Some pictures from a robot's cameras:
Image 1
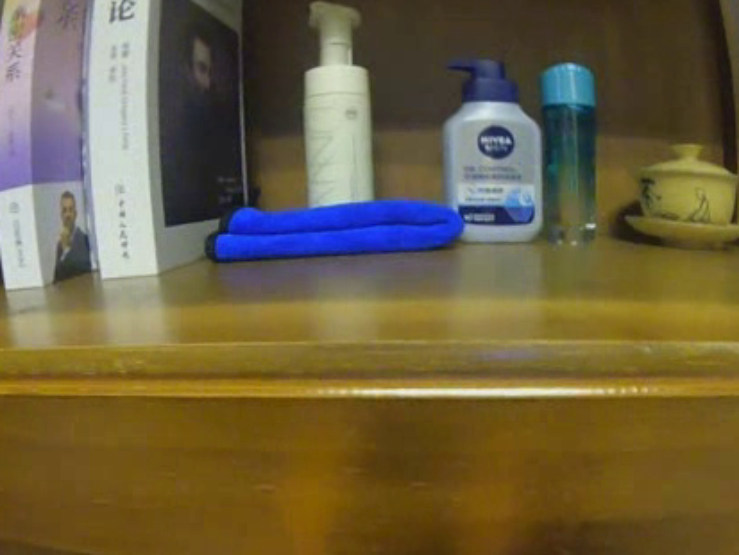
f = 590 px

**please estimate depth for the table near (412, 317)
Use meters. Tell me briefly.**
Looks like 0.152 m.

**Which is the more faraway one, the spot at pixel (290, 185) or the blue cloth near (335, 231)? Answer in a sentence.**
My answer is the spot at pixel (290, 185).

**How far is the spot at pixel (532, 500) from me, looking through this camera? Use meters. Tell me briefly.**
About 0.117 m.

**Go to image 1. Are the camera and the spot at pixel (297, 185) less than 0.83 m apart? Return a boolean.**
True

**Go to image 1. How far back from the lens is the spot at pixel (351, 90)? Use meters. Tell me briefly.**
Somewhere near 0.365 m.

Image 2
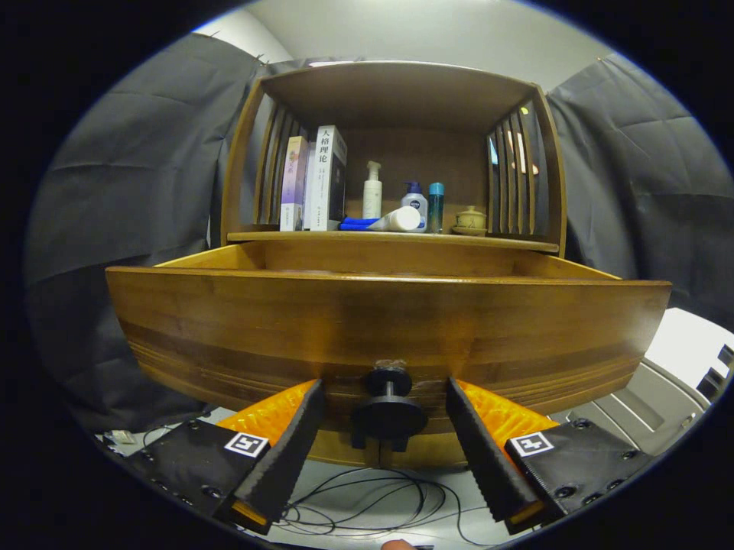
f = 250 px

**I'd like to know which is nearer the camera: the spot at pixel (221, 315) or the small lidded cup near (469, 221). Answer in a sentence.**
The spot at pixel (221, 315) is in front.

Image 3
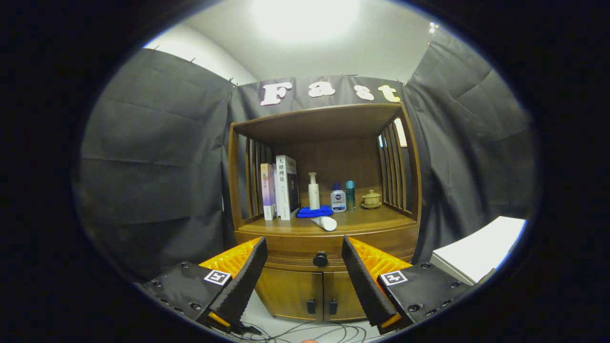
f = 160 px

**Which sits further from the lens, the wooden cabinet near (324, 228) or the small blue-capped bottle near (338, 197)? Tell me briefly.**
Looks like the small blue-capped bottle.

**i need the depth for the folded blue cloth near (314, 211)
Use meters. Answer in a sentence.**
It's roughly 0.577 m from the lens.

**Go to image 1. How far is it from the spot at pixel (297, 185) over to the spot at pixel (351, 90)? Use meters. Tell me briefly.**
About 0.126 m apart.

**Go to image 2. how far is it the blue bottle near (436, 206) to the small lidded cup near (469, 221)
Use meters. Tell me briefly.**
~0.090 m

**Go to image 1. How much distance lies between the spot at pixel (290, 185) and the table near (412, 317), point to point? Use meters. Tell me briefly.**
Around 0.342 m.

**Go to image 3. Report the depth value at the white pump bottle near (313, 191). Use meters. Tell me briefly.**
Estimated at 0.637 m.

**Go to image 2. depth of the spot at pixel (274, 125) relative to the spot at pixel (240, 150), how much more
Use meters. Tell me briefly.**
0.103 m behind.

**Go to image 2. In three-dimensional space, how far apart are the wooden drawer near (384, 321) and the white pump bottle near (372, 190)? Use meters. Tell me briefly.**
~0.502 m

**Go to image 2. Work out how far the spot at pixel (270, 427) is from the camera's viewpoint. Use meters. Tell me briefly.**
Estimated at 0.082 m.

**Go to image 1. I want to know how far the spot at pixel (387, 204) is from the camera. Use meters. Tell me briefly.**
Maybe 0.321 m.

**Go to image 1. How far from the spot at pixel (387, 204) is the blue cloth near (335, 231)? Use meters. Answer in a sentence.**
It comes to 0.034 m.

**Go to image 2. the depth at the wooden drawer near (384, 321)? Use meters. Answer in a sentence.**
It's roughly 0.123 m from the lens.

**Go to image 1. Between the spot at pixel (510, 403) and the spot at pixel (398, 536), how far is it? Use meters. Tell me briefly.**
About 0.044 m.

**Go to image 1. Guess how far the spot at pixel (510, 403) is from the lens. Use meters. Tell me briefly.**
0.117 m or so.

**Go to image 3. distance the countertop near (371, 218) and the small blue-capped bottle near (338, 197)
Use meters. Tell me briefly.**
About 0.177 m, straight-line.

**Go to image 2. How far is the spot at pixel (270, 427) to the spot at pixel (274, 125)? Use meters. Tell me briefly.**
Somewhere around 0.625 m.

